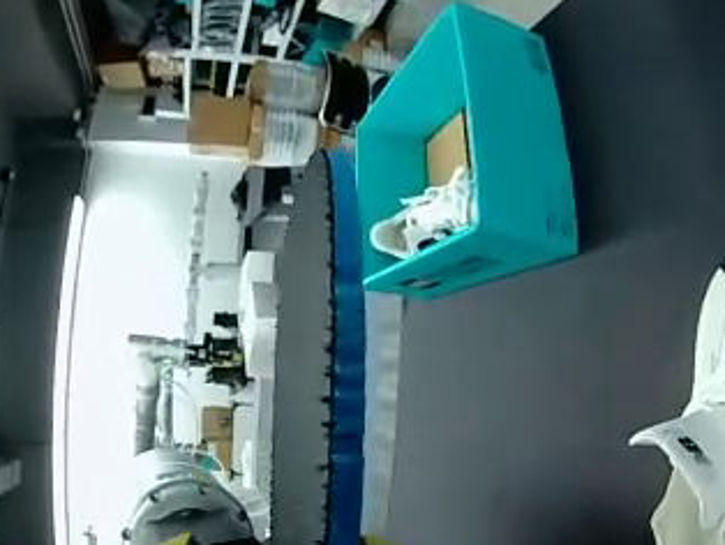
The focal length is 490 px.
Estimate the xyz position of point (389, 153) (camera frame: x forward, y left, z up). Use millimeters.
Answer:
(849, -51, 212)

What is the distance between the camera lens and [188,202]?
4613mm

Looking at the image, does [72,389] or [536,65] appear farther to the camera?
[72,389]

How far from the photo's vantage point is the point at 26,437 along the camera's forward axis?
3.723m

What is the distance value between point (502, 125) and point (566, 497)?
0.394 metres

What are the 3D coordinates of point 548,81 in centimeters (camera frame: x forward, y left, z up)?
(54.0, -23.4, 24.0)

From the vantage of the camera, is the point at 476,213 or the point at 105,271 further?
the point at 105,271

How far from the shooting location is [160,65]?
4.100 m

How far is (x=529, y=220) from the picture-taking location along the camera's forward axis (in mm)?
477

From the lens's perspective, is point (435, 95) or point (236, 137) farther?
point (236, 137)

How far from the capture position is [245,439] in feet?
13.495

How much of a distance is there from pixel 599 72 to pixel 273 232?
378.7cm

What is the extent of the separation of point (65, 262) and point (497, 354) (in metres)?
4.712

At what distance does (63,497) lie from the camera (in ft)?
12.211

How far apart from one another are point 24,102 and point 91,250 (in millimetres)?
1810

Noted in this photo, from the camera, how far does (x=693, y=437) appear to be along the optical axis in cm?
20.2

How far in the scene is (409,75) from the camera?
67.3 centimetres
